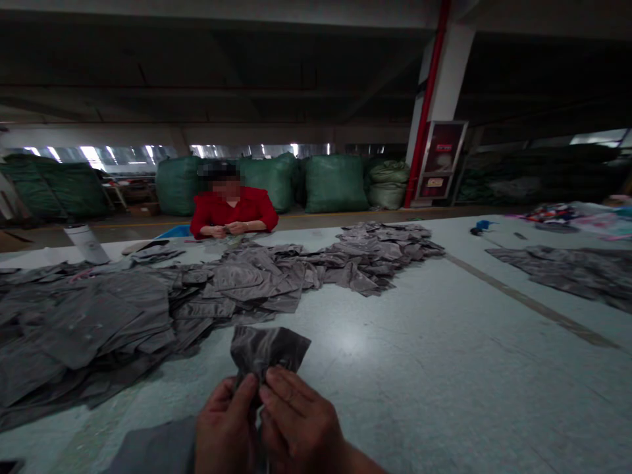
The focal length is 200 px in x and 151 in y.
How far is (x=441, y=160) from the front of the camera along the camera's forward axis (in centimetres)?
473.5

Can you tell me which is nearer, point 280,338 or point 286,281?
point 280,338

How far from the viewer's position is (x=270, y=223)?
1191mm

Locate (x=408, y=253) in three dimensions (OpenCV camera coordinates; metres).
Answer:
(0.359, 0.085, 0.782)

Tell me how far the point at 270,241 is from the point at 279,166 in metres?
3.96

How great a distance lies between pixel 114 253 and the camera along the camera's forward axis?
3.177 feet

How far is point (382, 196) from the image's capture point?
510.4 centimetres

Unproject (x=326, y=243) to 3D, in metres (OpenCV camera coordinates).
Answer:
(0.052, 0.040, 1.045)

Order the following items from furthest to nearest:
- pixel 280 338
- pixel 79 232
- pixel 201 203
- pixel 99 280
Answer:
1. pixel 201 203
2. pixel 79 232
3. pixel 99 280
4. pixel 280 338

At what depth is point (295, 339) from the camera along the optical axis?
32.2 cm

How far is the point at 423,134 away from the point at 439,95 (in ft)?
2.72

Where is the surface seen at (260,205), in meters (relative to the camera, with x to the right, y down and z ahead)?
(-0.326, -0.247, 1.181)

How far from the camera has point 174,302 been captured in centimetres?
47.2

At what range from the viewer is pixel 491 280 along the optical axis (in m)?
0.67

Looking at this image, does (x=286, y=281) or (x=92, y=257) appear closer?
(x=286, y=281)

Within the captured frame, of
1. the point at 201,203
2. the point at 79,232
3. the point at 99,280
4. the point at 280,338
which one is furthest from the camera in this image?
the point at 201,203

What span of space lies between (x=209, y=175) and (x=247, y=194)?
9.14 inches

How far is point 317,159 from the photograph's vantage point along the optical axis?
15.464 ft

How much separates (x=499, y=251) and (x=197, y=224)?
1.49 meters

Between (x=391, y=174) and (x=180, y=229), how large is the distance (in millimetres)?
4607

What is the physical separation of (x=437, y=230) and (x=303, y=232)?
78.6 centimetres

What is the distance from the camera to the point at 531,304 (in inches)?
21.82
